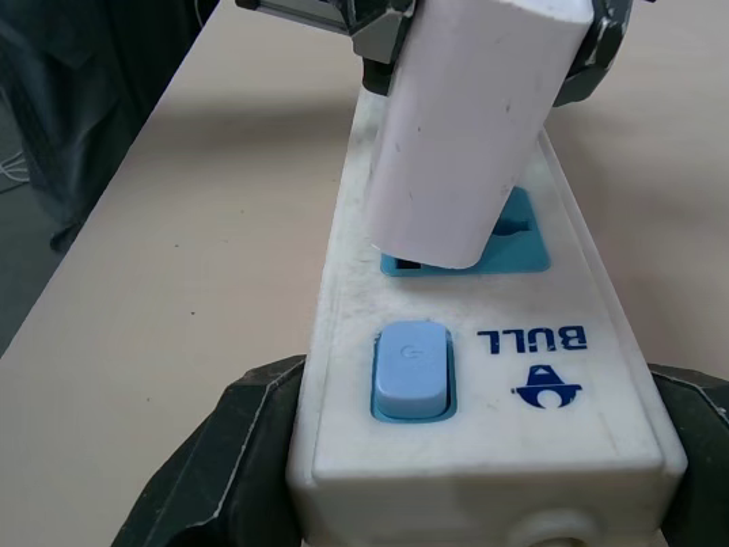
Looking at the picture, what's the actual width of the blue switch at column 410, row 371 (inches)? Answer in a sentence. The estimated width of the blue switch at column 410, row 371 is 0.5in.
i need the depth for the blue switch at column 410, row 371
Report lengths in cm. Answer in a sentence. Looking through the camera, the blue switch at column 410, row 371 is about 8.0cm away.
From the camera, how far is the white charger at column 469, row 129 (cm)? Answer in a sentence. The distance from the camera to the white charger at column 469, row 129 is 8.5cm.
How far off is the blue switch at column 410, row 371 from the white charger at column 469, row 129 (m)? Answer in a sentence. From the white charger at column 469, row 129 to the blue switch at column 410, row 371 it is 0.040m.
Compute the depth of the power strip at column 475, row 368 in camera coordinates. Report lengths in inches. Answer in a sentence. The depth of the power strip at column 475, row 368 is 3.3in.
